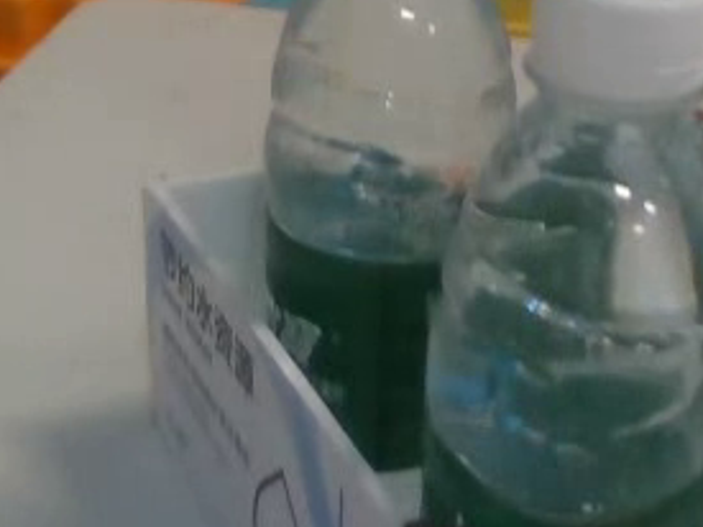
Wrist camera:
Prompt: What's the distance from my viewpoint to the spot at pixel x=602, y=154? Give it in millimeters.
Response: Roughly 263 mm.

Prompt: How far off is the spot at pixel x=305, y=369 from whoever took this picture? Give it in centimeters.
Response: Estimated at 37.3 cm.

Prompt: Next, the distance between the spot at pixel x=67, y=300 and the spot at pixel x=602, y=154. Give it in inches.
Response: About 11.4 in, straight-line.

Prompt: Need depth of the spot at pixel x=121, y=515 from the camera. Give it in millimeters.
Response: That's 424 mm.

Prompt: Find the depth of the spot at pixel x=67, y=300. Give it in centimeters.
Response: It's about 51.8 cm away.

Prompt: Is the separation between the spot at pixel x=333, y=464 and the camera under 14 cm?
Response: No

